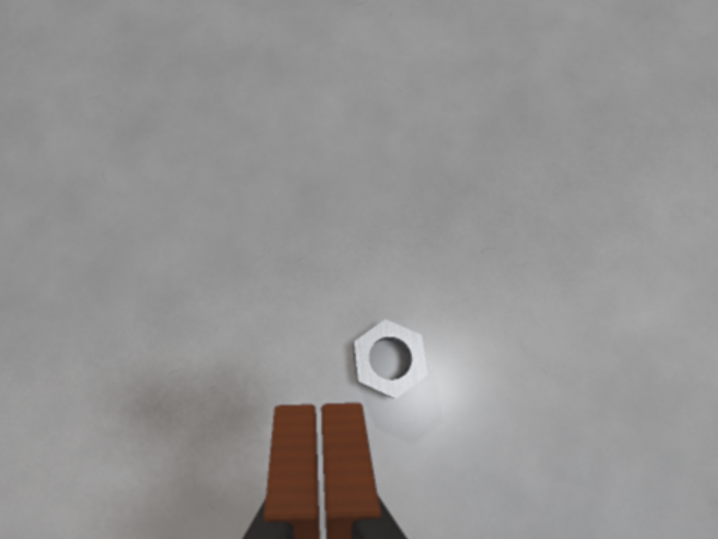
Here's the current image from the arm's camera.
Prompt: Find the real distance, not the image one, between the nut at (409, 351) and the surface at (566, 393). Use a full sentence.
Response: A straight line from the nut at (409, 351) to the surface at (566, 393) would be 9.8 centimetres long.

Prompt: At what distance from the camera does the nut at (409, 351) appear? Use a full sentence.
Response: From where the picture was taken, the nut at (409, 351) is about 24.3 centimetres away.

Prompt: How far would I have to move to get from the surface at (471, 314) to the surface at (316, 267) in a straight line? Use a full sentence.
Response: Taking depth into account, the surface at (471, 314) and the surface at (316, 267) are 10.1 centimetres apart.

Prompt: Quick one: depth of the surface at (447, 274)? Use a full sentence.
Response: The z-distance from the camera to the surface at (447, 274) is 27.6 centimetres.

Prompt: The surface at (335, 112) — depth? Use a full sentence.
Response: From the look of it, the surface at (335, 112) is 30.4 centimetres from the camera.

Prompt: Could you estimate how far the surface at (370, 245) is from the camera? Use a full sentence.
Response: The camera is separated from the surface at (370, 245) by 27.8 centimetres.

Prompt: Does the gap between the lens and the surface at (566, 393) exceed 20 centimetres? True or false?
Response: True

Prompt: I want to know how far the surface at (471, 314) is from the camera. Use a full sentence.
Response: From where the picture was taken, the surface at (471, 314) is about 27.0 centimetres away.

